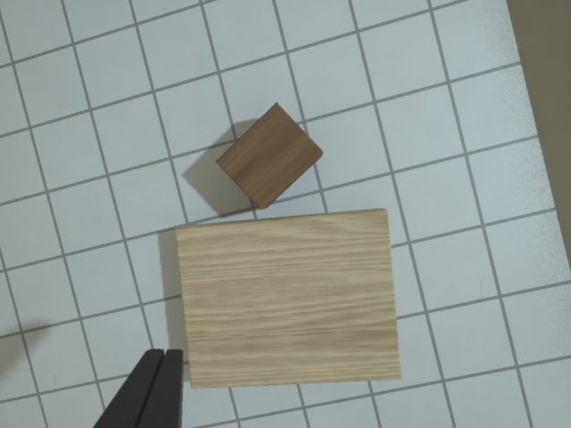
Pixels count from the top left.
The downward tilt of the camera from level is 86°.
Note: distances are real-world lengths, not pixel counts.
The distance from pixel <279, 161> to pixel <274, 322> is 9.0 cm.
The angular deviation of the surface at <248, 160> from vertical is 90°.
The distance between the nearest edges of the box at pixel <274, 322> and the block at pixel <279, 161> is 0.6 cm.
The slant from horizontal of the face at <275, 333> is 0°.
